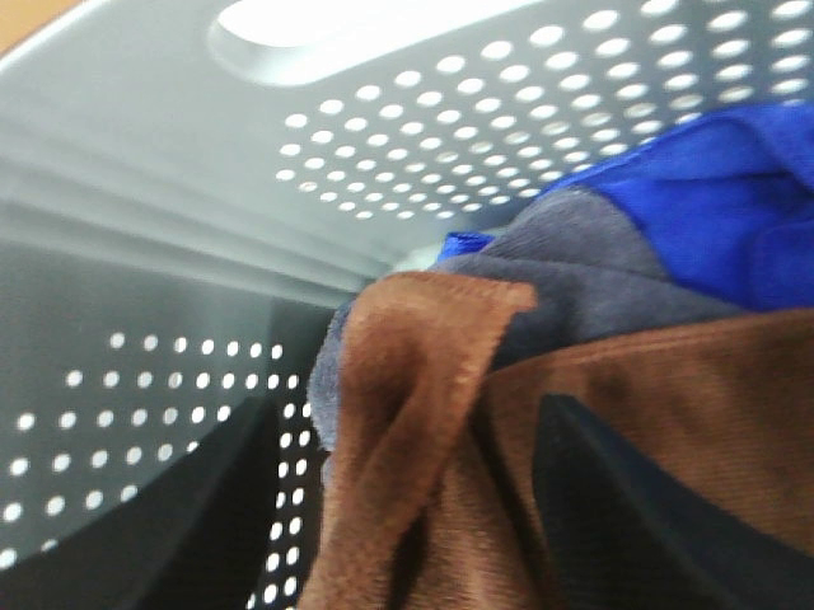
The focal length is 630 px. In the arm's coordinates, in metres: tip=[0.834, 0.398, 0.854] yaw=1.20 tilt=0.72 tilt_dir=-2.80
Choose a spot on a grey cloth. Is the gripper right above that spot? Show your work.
Grey cloth: pixel (572, 254)
Going straight down, the gripper lands at: (421, 439)
Error right in the picture ≈ 0.017 m
Error up in the picture ≈ 0.047 m
Picture right, in the arm's axes = (cos(yaw), sin(yaw)) = (cos(1.20), sin(1.20)) = (0.362, 0.932)
Picture up, in the arm's axes = (-sin(yaw), cos(yaw)) = (-0.932, 0.362)
Move = error right * picture right + error up * picture up = 0.017 * (0.362, 0.932) + 0.047 * (-0.932, 0.362) = (-0.038, 0.033) m
New position = tip + move = (0.834, 0.398) + (-0.038, 0.033) = (0.796, 0.431) m
Distance to move = sqrt((-0.038)^2 + 0.033^2) = 0.050 m
Lined up (within 0.02 m)? 0.050 >= 0.02, so no
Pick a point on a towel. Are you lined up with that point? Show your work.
Towel: pixel (420, 421)
Going straight down, the gripper lands at: (421, 439)
Error right in the picture ≈ 0.000 m
Error up in the picture ≈ 0.003 m
Picture right, in the arm's axes = (cos(yaw), sin(yaw)) = (cos(1.20), sin(1.20)) = (0.362, 0.932)
Picture up, in the arm's axes = (-sin(yaw), cos(yaw)) = (-0.932, 0.362)
Move = error right * picture right + error up * picture up = 0.000 * (0.362, 0.932) + 0.003 * (-0.932, 0.362) = (-0.003, 0.001) m
New position = tip + move = (0.834, 0.398) + (-0.003, 0.001) = (0.831, 0.399) m
Distance to move = sqrt((-0.003)^2 + 0.001^2) = 0.003 m
Lined up (within 0.02 m)? 0.003 < 0.02, so yes
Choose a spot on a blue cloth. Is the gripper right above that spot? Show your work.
Blue cloth: pixel (712, 205)
Going straight down, the gripper lands at: (421, 439)
Error right in the picture ≈ 0.053 m
Error up in the picture ≈ 0.058 m
Picture right, in the arm's axes = (cos(yaw), sin(yaw)) = (cos(1.20), sin(1.20)) = (0.362, 0.932)
Picture up, in the arm's axes = (-sin(yaw), cos(yaw)) = (-0.932, 0.362)
Move = error right * picture right + error up * picture up = 0.053 * (0.362, 0.932) + 0.058 * (-0.932, 0.362) = (-0.035, 0.070) m
New position = tip + move = (0.834, 0.398) + (-0.035, 0.070) = (0.799, 0.468) m
Distance to move = sqrt((-0.035)^2 + 0.070^2) = 0.078 m
Lined up (within 0.02 m)? 0.078 >= 0.02, so no
